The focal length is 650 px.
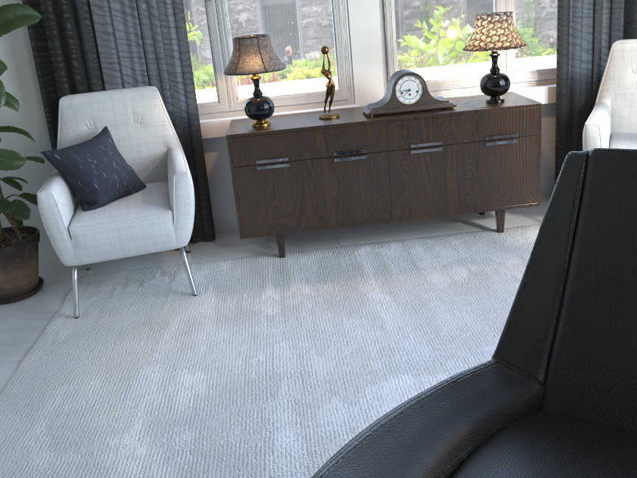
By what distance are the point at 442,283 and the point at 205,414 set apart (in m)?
1.12

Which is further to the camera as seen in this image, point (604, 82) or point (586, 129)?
point (604, 82)

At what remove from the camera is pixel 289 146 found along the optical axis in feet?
9.28

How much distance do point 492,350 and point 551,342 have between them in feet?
2.87

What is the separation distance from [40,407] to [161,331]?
20.1 inches

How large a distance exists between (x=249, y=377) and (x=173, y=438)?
33 cm

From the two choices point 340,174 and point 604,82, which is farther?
point 604,82

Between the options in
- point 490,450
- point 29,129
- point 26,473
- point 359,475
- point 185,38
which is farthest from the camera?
point 29,129

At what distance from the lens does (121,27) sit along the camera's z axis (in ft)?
9.67

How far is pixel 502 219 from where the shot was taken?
305 centimetres

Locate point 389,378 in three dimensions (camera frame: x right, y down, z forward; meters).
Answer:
(0.22, 0.43, 2.04)

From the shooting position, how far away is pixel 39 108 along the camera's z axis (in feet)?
10.4

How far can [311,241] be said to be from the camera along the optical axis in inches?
127

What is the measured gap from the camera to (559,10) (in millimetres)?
3053

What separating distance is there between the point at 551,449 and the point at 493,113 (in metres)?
1.95

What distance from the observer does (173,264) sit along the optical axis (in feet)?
10.2

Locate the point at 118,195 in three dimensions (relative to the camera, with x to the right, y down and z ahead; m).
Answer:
(-0.84, -0.18, 2.76)

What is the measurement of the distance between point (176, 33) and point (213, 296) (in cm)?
125

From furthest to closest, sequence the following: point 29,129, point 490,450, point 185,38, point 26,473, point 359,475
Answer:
point 29,129
point 185,38
point 26,473
point 490,450
point 359,475

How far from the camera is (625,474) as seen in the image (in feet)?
3.56

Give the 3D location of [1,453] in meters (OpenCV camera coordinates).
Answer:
(-0.88, 0.60, 1.88)

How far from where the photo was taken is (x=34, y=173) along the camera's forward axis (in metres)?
3.29

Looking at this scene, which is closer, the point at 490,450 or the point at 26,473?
the point at 490,450
